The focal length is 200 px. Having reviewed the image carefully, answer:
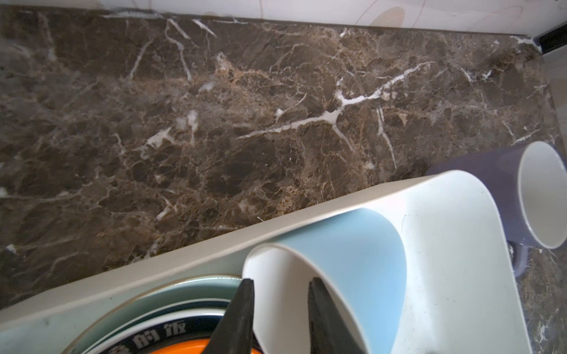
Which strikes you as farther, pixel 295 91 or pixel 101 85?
pixel 295 91

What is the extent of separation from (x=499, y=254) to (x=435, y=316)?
0.104 meters

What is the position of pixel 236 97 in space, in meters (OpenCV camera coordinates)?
(-0.040, -0.067, 0.180)

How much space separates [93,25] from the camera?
0.149 m

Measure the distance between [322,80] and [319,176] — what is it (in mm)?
96

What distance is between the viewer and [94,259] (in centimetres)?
13.8

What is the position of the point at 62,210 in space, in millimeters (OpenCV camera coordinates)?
(-148, 21, 134)

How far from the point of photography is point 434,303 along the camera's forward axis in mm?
220

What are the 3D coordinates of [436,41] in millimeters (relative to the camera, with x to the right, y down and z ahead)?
(217, -178, 278)

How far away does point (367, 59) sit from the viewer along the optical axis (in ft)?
0.768

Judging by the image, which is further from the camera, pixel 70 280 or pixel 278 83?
pixel 278 83

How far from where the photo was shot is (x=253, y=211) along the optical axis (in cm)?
17.5

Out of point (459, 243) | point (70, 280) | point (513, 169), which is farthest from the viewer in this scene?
point (459, 243)

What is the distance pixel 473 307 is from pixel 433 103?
0.726ft

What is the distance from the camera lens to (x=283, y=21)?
0.205 metres

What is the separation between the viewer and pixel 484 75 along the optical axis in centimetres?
30.9

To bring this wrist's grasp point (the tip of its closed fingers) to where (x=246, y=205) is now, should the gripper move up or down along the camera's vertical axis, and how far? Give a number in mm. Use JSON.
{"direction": "up", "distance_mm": 27}

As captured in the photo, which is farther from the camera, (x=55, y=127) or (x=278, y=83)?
(x=278, y=83)

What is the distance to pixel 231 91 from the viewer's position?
0.178 metres

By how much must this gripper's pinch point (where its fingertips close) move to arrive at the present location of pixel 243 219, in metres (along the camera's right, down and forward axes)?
(-0.032, -0.017, 0.078)

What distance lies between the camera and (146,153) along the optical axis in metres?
0.153

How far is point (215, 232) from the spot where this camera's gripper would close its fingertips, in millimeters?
88

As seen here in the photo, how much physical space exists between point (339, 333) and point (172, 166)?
151 millimetres

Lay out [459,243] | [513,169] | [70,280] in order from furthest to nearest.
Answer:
[459,243] > [513,169] > [70,280]

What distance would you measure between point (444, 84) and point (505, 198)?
17.8cm

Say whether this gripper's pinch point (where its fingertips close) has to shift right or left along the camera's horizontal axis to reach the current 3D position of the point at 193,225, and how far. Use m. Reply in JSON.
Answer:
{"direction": "left", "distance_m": 0.069}

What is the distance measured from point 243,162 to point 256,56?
0.096 m
